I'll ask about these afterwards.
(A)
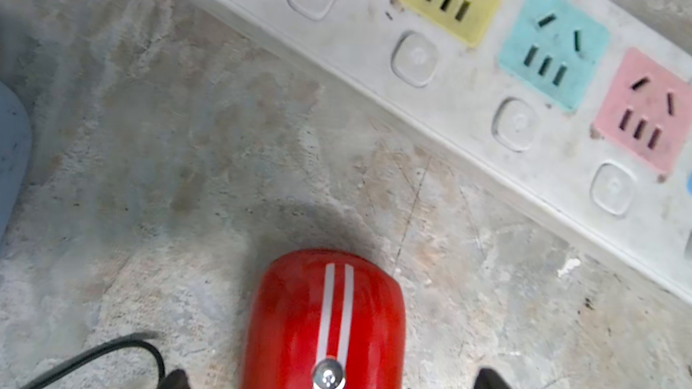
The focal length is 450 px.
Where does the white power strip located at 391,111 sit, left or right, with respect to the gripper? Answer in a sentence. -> Relative to the end effector, the white power strip located at 391,111 falls on the right.
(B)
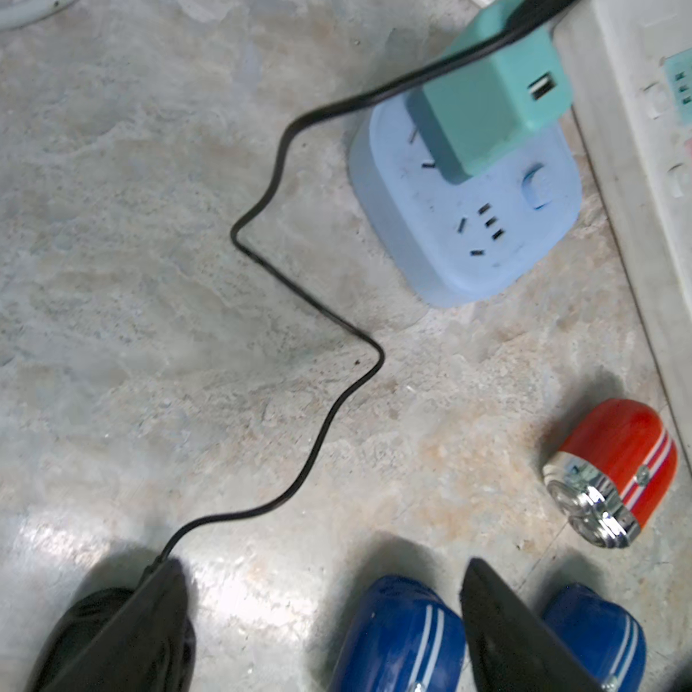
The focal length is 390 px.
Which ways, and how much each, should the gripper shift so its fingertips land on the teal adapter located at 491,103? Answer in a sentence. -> The displacement from the fingertips to the teal adapter located at 491,103 in the end-effector frame is 5.6 cm right, 9.9 cm up and 8.9 cm forward.
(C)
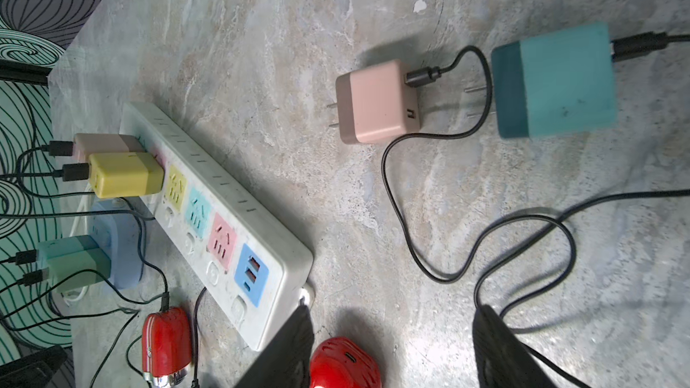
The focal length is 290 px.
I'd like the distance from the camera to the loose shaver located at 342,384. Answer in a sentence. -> The range from the camera to the loose shaver located at 342,384 is 17.8 cm.
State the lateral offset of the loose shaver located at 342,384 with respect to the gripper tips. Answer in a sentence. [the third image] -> To be in line with the loose shaver located at 342,384, the fingertips should slide 2.9 cm left.
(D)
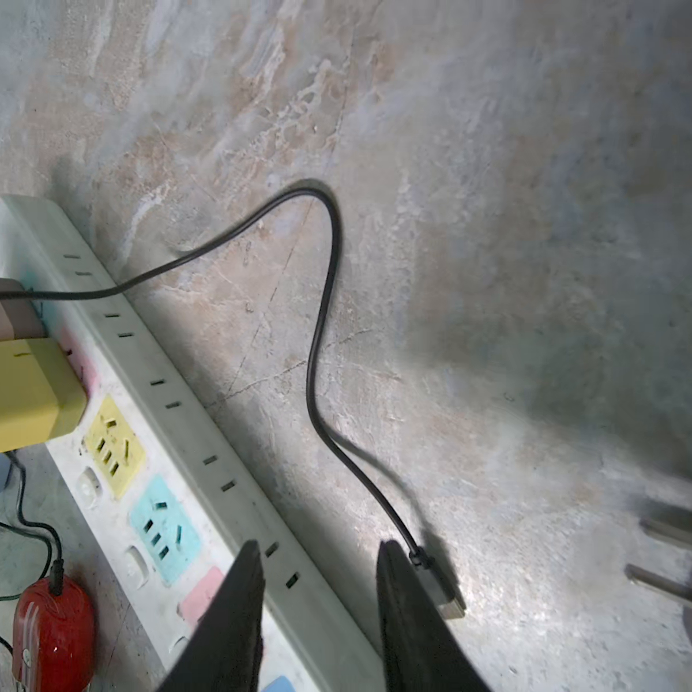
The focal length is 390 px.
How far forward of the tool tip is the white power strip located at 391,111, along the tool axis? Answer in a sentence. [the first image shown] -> The forward offset of the white power strip located at 391,111 from the gripper's fingertips along the gripper's pointing direction is 8.1 cm.
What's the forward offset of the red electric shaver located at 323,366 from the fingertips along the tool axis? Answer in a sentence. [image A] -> Ignoring sideways offset, the red electric shaver located at 323,366 is ahead of the fingertips along the gripper's pointing direction by 3.4 cm.
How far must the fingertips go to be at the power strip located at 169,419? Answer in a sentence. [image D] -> From the fingertips, the distance to the power strip located at 169,419 comes to 9.5 cm.
